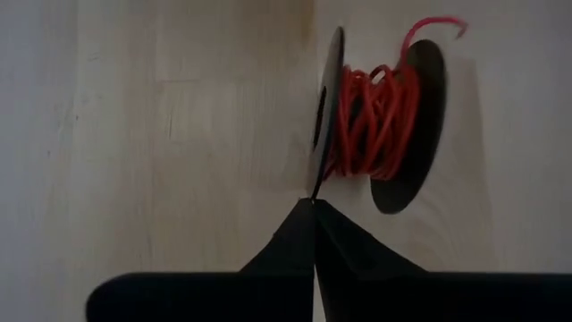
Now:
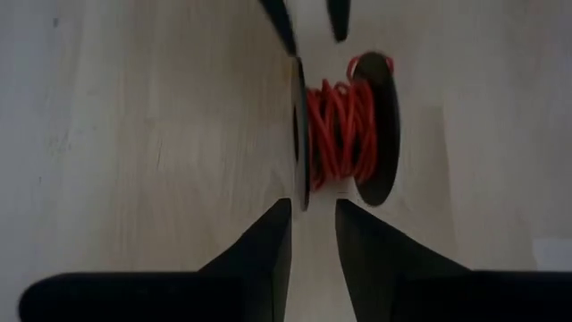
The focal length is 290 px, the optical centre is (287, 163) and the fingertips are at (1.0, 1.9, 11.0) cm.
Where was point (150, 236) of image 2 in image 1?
[167, 210]
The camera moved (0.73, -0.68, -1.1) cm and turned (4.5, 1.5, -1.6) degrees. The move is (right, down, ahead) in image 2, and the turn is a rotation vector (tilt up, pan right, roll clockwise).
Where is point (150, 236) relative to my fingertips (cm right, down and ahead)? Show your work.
Same point in image 1: (167, 210)
Lens distortion: small
With the camera's turn undone = (167, 210) rotated by (-4.5, -1.5, 1.6) degrees = (154, 231)
Shift in y = 231 − 236 = -5 px, too small to triangulate
Depth by eye ≈ 15.1 cm
Right of the camera = (x − centre x) × depth ÷ focal length = (150 − 287) × 15.1 ÷ 290 = -7.1 cm
Down from the camera = (y − centre y) × depth ÷ focal length = (236 − 163) × 15.1 ÷ 290 = 3.8 cm
Offset = (right, down, depth) − fingertips = (-7.1, 3.8, 15.1) − (1.0, 1.9, 11.0) = (-8.1, 1.9, 4.1) cm
Would the fingertips close on that exact spot? no
